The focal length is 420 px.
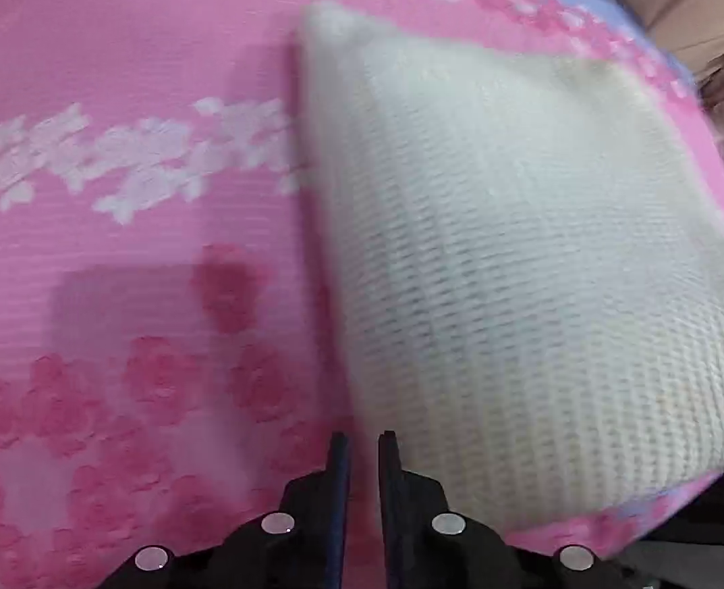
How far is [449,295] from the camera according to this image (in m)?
0.134

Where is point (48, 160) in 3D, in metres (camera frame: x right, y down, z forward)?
(-0.151, -0.070, 0.152)

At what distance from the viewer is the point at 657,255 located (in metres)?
0.142

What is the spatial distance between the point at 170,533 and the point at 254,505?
37 millimetres

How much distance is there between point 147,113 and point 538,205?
0.611ft

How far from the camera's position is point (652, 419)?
11.3 centimetres

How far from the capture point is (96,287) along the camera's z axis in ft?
0.485

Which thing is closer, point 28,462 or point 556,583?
point 556,583

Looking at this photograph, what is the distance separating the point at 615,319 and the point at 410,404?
79mm

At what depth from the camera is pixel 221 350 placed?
6.28 inches

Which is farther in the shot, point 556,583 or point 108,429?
point 108,429

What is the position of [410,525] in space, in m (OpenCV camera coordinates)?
(0.010, 0.047, 0.076)

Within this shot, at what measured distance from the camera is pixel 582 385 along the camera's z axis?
11.9cm

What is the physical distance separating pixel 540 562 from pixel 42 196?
22.5 centimetres

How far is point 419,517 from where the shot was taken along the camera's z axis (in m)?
0.079

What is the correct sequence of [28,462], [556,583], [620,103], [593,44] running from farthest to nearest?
[593,44] → [620,103] → [28,462] → [556,583]

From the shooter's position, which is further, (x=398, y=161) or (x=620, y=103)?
(x=620, y=103)

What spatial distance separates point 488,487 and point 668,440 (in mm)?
69

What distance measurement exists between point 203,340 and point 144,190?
0.249 feet

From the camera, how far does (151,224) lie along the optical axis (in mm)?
163

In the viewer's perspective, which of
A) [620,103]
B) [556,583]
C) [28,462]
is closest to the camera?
[556,583]

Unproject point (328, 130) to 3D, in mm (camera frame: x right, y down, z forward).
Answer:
(-15, -73, 174)

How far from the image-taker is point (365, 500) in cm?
15.5
